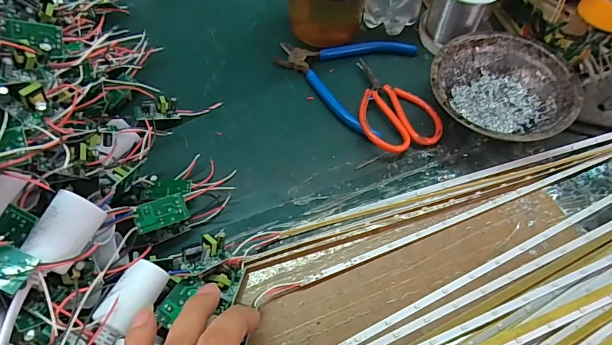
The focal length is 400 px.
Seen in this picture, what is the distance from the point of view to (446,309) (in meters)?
0.29

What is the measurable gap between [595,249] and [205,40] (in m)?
0.42

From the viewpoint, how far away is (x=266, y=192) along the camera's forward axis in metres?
0.35

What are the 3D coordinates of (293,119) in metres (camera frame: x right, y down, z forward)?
(-0.012, -0.051, 0.391)

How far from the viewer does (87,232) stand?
244 millimetres

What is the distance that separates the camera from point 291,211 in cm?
34.1

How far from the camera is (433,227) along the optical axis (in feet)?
1.06

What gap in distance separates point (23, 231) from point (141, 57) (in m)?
0.23

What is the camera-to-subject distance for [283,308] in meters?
0.29

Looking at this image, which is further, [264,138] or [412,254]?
[264,138]

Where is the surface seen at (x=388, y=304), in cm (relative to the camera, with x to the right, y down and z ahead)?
(6.1, 9.7, 29.7)

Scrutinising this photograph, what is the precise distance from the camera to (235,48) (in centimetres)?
44.2

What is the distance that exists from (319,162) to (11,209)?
0.23 metres

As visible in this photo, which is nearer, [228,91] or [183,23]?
[228,91]

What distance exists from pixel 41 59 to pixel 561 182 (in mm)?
407

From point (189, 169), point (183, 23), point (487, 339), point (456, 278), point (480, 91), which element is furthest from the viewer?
point (183, 23)

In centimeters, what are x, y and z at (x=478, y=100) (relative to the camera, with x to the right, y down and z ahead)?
(16.8, -7.0, 39.1)

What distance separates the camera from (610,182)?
1.173ft

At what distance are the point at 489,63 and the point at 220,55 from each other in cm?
28.0

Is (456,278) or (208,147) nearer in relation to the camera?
(456,278)

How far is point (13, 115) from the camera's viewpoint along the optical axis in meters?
0.23

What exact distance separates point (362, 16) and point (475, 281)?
11.80 inches

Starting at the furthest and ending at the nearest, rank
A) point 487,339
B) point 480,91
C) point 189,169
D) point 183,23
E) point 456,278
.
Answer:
point 183,23 > point 480,91 > point 189,169 > point 456,278 > point 487,339
